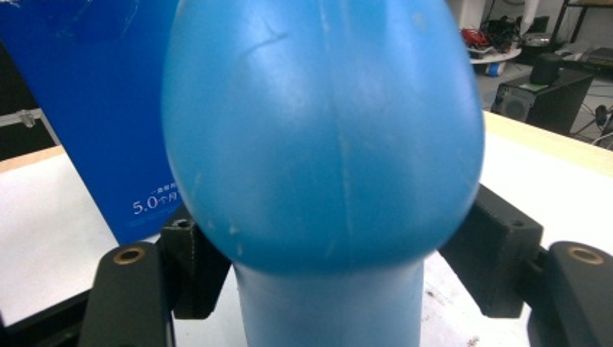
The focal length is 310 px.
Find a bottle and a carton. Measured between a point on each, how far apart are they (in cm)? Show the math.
Bottle: pixel (326, 145), depth ≈ 4.7 cm
Carton: pixel (93, 109), depth ≈ 18.3 cm
Offset across the image ≈ 13.2 cm
Depth offset = 18.3 - 4.7 = 13.6 cm
Total distance = sqrt(offset across the image^2 + depth offset^2) = sqrt(13.2^2 + 13.6^2) = 19.0 cm
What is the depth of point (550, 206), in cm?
23.8
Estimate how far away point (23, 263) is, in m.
0.23
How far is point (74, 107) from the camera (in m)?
0.18
